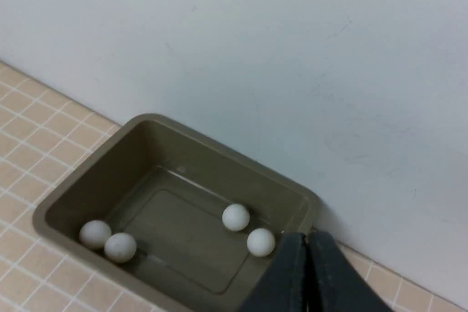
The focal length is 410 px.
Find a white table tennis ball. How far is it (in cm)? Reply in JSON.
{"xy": [94, 232], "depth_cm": 54.7}
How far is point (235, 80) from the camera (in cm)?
47.3
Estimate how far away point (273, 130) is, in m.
0.507
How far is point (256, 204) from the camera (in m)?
0.622
